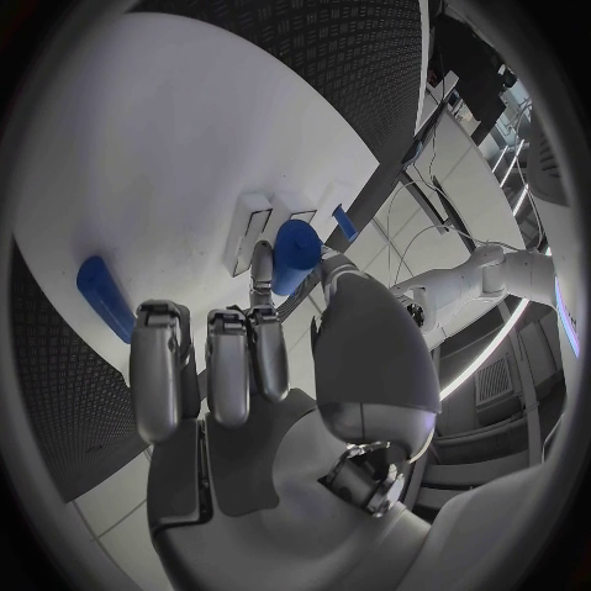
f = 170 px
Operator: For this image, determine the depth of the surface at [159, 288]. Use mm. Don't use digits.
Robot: eighty-six millimetres
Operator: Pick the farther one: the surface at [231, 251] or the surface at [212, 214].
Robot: the surface at [231, 251]
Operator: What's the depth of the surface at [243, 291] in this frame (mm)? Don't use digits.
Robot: two hundred eight millimetres
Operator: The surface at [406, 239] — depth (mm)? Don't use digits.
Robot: one thousand three hundred forty-one millimetres
